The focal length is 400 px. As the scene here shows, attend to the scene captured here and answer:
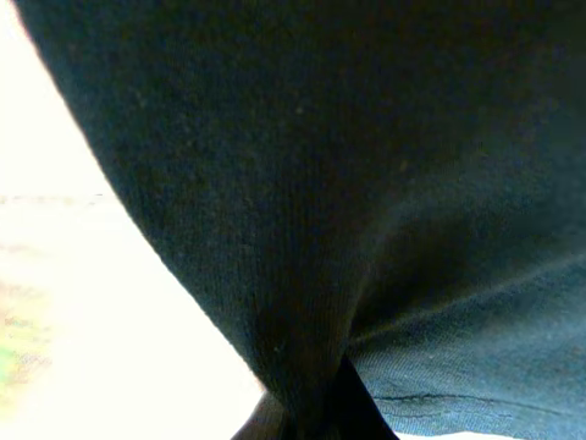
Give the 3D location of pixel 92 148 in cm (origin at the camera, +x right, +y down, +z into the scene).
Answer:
(-3.2, -1.1, 6.5)

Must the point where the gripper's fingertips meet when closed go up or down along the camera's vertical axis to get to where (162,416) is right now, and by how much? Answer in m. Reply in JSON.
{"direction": "down", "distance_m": 0.027}

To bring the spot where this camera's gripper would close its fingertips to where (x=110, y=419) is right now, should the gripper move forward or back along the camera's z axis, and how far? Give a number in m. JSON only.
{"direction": "forward", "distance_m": 0.037}

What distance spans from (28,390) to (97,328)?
48 mm

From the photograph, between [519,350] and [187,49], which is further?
[519,350]

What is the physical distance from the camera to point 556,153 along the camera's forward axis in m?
0.063

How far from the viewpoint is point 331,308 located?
0.270 feet

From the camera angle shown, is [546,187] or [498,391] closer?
[546,187]

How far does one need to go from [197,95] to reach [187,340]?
0.061 meters

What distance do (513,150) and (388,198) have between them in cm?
2.2

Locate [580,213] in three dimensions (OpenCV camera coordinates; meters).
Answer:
(0.053, -0.001, 0.070)

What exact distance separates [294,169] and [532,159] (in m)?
0.040

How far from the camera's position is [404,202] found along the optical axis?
72 mm

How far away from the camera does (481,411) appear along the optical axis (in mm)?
111

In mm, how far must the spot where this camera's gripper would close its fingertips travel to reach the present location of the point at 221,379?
28

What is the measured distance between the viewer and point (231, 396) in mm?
113

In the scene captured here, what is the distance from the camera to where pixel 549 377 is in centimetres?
10.0

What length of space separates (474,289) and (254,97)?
6.0 centimetres

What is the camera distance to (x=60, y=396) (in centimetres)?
12.4

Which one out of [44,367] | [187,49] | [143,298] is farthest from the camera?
[44,367]

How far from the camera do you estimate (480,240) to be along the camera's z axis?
0.251 feet

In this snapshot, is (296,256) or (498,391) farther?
(498,391)

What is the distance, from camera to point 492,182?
0.226ft

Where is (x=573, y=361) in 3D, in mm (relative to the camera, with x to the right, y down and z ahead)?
(72, 36, 96)

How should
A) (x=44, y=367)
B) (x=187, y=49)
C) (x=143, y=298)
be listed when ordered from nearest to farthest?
1. (x=187, y=49)
2. (x=143, y=298)
3. (x=44, y=367)

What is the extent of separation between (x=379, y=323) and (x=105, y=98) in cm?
6.9

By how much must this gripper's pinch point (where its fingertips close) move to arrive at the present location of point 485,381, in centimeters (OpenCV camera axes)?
(4.6, 0.9, 0.8)
